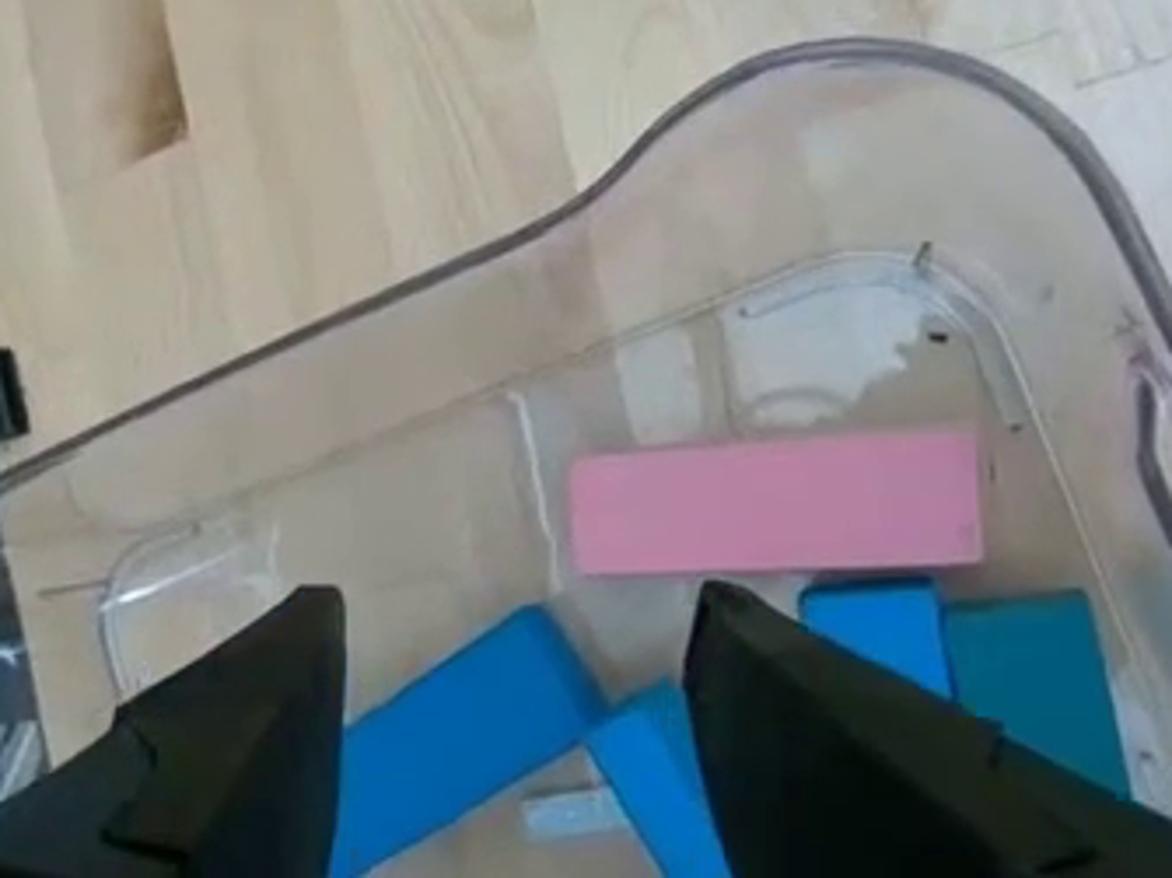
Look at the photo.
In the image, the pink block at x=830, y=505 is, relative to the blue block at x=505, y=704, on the right.
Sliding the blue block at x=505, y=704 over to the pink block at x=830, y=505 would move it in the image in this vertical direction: up.
